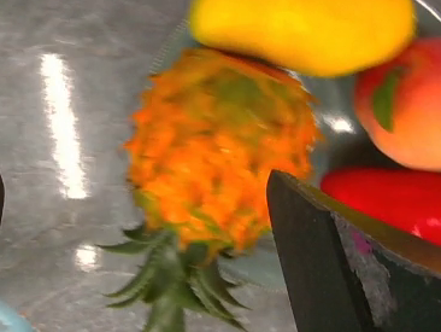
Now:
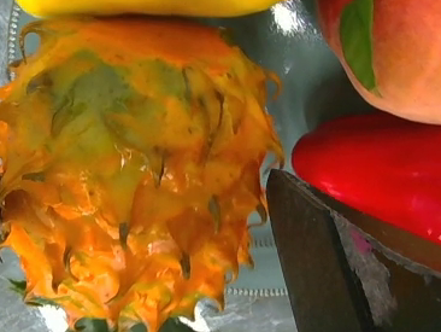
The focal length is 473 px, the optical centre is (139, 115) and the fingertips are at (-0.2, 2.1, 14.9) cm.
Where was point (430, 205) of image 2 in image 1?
[406, 215]
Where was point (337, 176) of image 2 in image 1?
[352, 193]
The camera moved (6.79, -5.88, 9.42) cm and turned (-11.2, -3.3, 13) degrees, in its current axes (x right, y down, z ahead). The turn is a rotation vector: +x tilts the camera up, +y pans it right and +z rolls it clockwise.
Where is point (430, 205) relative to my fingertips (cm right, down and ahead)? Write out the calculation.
Same point in image 1: (406, 215)
Lens distortion: small
With the camera's turn undone = (406, 215) rotated by (11.2, 3.3, -13) degrees = (446, 57)
Parallax in y = 57 - 205 = -148 px
Pixels from centre = 57 - 115 = -58 px
Depth = (focal length * move down - pixels from centre * move ahead) / parallax = (473 * (-5.88) - (-58) * 9.42) / (-148) = (-2781.24 - (-546.36)) / (-148) = -2234.88 / (-148) = 15.1 cm
Right of the camera = (x - centre x) * depth / focal length = (430 - 139) * 15.1 / 473 = 9.3 cm
Down from the camera = (y - centre y) * depth / focal length = (205 - 115) * 15.1 / 473 = 2.9 cm
From the fingertips = (right, down, depth) - fingertips = (9.3, 2.9, 15.1) - (-0.2, 2.1, 14.9) = (9.5, 0.8, 0.2) cm
Is that point where the fingertips would close? no
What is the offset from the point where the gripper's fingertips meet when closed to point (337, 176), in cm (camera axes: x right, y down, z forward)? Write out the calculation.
Same point in image 1: (352, 193)
Lens distortion: small
With the camera's turn undone = (352, 193) rotated by (11.2, 3.3, -13) degrees = (387, 47)
Parallax in y = 47 - 176 = -129 px
Pixels from centre = 47 - 115 = -68 px
Depth = (focal length * move down - pixels from centre * move ahead) / parallax = (473 * (-5.88) - (-68) * 9.42) / (-129) = (-2781.24 - (-640.56)) / (-129) = -2140.68 / (-129) = 16.6 cm
Right of the camera = (x - centre x) * depth / focal length = (337 - 139) * 16.6 / 473 = 6.9 cm
Down from the camera = (y - centre y) * depth / focal length = (176 - 115) * 16.6 / 473 = 2.1 cm
From the fingertips = (right, down, depth) - fingertips = (6.9, 2.1, 16.6) - (-0.2, 2.1, 14.9) = (7.1, 0.0, 1.7) cm
Is that point where the fingertips would close? no
